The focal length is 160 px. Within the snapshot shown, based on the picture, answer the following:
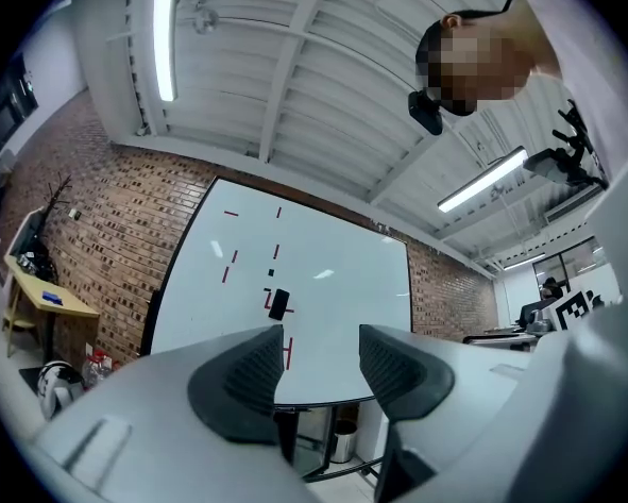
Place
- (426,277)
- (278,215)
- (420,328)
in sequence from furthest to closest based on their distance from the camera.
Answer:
(426,277) → (420,328) → (278,215)

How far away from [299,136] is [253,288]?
5.770ft

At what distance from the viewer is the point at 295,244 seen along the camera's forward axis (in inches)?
28.15

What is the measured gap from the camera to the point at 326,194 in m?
1.904

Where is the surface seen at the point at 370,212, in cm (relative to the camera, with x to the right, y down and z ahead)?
(77.3, -54.6, 209.3)

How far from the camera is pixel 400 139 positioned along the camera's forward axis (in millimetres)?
1412

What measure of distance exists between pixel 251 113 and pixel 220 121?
0.428 meters

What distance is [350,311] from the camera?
2.264ft

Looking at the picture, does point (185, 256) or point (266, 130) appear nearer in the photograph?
point (185, 256)

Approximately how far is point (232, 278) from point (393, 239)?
0.932m

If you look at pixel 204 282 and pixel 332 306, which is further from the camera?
pixel 332 306

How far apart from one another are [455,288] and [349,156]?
292.2cm

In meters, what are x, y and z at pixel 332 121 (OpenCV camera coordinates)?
(0.171, -1.349, 1.388)

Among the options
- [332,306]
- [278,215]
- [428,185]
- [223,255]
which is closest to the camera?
[223,255]

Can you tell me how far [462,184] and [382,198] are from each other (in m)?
1.250

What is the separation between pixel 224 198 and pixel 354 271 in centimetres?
70.6

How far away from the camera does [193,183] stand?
1.351m

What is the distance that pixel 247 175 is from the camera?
1.597m

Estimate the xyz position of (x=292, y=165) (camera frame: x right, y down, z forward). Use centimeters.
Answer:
(-29.2, -114.7, 198.3)

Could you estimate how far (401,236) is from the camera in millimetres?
2161

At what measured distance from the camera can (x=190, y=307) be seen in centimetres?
48.2

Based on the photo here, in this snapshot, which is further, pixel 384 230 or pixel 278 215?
pixel 384 230

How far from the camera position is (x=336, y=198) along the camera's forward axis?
76.31 inches
